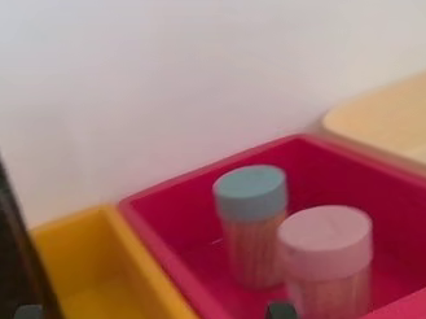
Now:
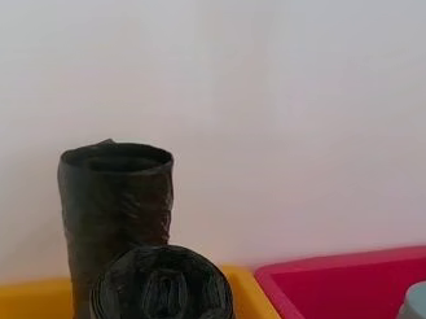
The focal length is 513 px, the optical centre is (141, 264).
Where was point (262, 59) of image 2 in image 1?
[66, 45]
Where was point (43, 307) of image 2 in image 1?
out of view
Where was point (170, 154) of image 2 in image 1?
out of view
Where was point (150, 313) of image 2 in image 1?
out of view
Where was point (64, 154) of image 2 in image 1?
out of view
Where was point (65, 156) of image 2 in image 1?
out of view
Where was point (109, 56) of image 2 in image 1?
out of view
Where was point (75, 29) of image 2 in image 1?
out of view
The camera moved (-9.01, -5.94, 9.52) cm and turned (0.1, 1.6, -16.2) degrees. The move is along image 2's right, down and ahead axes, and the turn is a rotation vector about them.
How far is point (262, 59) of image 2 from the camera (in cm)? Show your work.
Match in image 1: (66, 45)
Lens distortion: small
Corrected for the turn = (66, 45) rotated by (-0.1, -1.6, 16.2) degrees = (116, 31)
Shift in x = 116 - 262 = -146 px
Pixels from centre = 116 - 141 = -25 px
Depth = (focal length * move right - pixels from centre * move ahead) / shift = (513 * (-9.01) - (-25) * 9.52) / (-146) = (-4622.13 - (-238)) / (-146) = -4384.13 / (-146) = 30.0 cm
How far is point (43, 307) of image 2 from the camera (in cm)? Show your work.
Match in image 1: out of view, so can't triangulate
Depth by eye: about 31.7 cm
